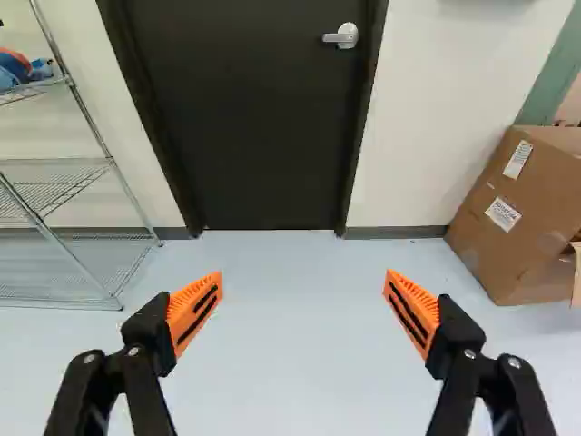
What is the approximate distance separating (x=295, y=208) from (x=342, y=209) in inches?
11.41

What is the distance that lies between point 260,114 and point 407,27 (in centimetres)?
65.8

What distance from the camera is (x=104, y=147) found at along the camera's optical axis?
1040 millimetres

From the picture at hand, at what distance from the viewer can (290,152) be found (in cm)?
112.7

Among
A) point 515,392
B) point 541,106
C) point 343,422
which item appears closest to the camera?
point 515,392

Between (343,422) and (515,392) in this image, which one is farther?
(343,422)

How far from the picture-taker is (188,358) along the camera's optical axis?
826 mm

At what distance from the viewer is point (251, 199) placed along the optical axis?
130.7 centimetres

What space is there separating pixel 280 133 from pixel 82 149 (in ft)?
3.300

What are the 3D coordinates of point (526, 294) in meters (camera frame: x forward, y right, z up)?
(0.952, 1.031, -0.305)

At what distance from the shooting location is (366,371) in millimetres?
799

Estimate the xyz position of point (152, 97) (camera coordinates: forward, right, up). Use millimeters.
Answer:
(931, -632, 564)

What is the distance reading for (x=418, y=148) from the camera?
1.053 metres

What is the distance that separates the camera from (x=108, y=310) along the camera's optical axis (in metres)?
0.979

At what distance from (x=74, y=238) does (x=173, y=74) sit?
123.2 cm

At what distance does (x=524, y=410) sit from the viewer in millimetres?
79

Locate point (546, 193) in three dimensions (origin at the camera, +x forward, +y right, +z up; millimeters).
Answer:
(781, 927, 128)

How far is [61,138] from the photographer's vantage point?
3.385ft

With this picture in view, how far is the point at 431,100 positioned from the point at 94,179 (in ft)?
5.450

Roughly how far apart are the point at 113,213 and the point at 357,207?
1.453 meters

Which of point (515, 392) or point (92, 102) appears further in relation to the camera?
point (92, 102)

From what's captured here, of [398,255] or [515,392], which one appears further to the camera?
[398,255]

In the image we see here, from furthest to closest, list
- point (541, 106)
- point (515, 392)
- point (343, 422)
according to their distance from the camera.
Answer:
1. point (541, 106)
2. point (343, 422)
3. point (515, 392)
